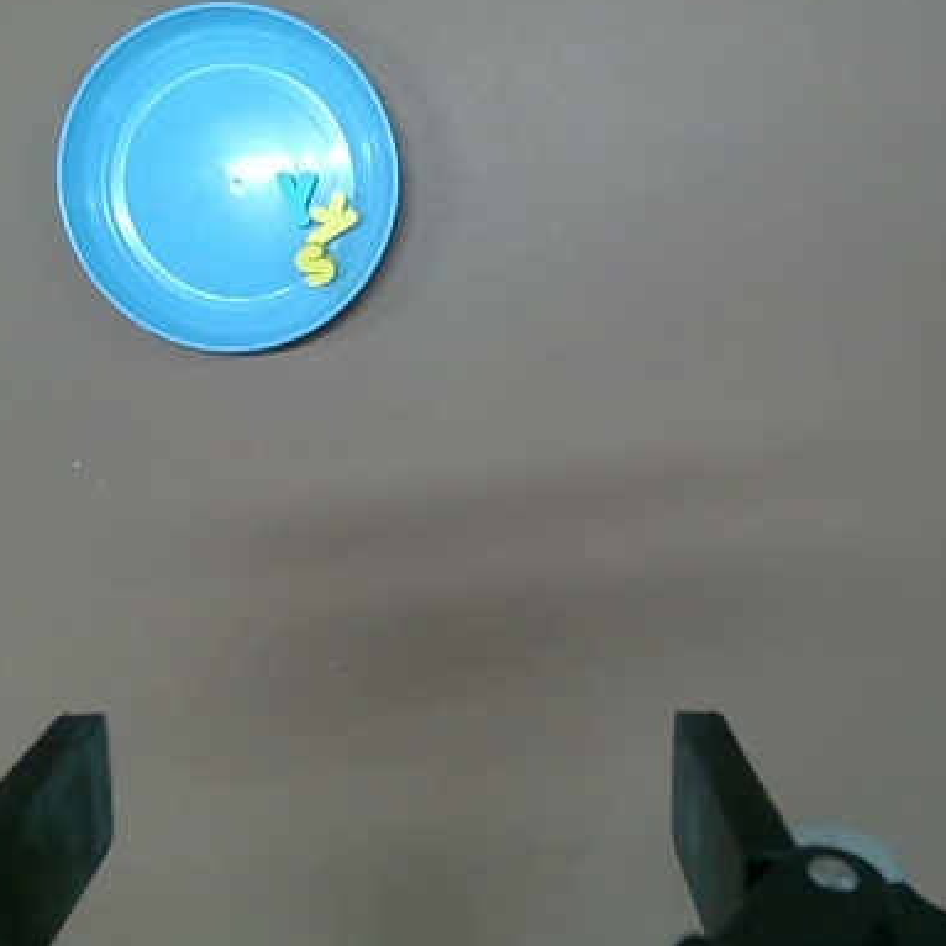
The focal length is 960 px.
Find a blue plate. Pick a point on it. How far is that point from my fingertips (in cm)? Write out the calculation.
Where the fingertips would meet: pixel (394, 733), depth ≈ 16.4 cm
Blue plate: pixel (218, 100), depth ≈ 56.1 cm
Ahead = object depth - fingertip depth = 56.1 - 16.4 = 39.7 cm
Right of the fingertips ≈ -12.8 cm
Down from the fingertips ≈ -22.2 cm
Distance = √(ahead² + right² + down²) = √(39.7² + (-12.8)² + (-22.2)²) = 47.3 cm
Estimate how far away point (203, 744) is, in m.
0.613
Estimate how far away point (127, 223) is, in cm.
56.8
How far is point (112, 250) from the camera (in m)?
0.565
